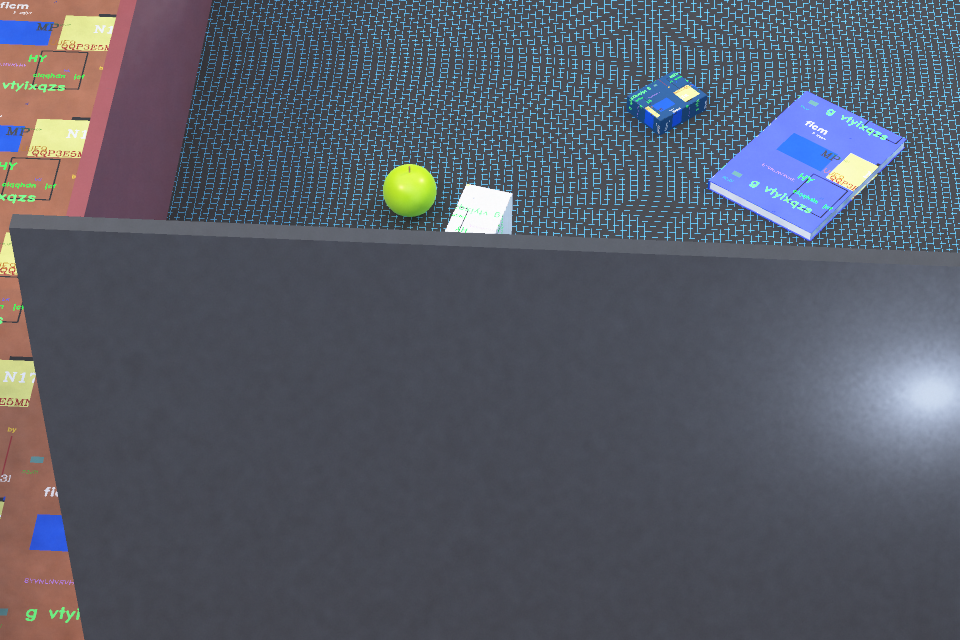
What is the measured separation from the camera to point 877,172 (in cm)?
326.9

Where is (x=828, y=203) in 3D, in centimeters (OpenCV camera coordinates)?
(46.7, -15.6, 320.5)

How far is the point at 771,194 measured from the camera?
3216 mm

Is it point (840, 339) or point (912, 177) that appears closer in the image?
point (840, 339)

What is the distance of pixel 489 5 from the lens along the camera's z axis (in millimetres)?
3522

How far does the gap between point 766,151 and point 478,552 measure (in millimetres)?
860

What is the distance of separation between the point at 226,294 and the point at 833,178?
3.658 feet

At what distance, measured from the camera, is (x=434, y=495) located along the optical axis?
2.63 m

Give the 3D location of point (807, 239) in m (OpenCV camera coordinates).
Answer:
(0.435, -0.107, 3.177)

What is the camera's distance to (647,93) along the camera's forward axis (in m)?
3.34

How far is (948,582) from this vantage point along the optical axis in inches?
105.83

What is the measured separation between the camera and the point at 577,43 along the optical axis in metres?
3.46

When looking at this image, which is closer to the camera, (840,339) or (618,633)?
(840,339)

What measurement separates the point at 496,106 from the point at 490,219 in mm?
434

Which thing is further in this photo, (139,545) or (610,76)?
(610,76)

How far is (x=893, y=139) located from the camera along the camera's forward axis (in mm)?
3296

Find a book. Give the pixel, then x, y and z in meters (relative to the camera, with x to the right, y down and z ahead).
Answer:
(807, 165), at (0.446, -0.210, 3.257)

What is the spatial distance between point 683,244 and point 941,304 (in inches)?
10.44
